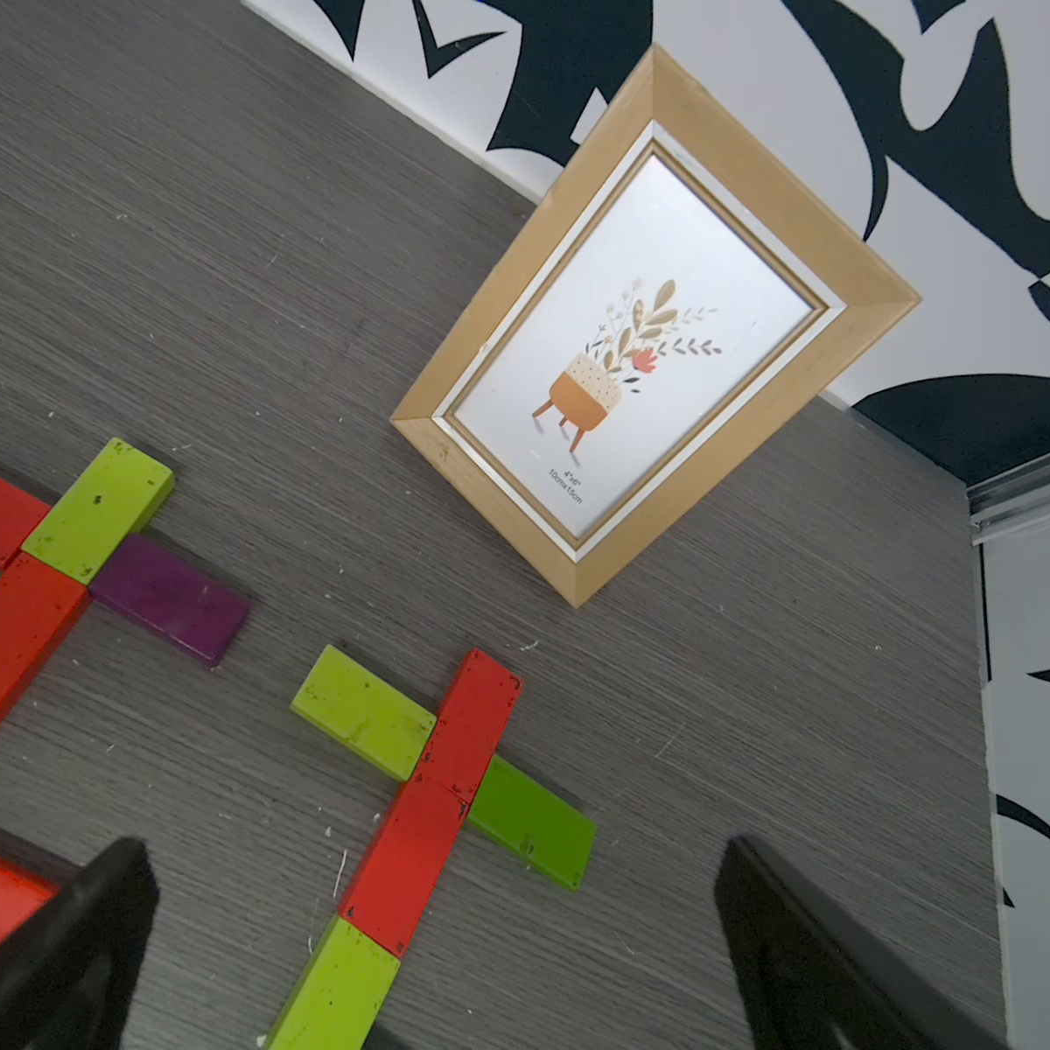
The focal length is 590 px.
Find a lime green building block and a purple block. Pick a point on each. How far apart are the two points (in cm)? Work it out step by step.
Lime green building block: at (329, 1015), depth ≈ 21.5 cm
Purple block: at (148, 584), depth ≈ 24.9 cm
Difference in the image plane ≈ 16.6 cm
Depth difference = 24.9 − 21.5 = 3.4 cm
Straight-line distance = √(difference in the image plane² + depth difference²) = √(16.6² + 3.4²) = 16.9 cm
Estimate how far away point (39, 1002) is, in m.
0.068
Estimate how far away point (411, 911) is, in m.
0.235
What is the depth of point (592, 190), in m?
0.254
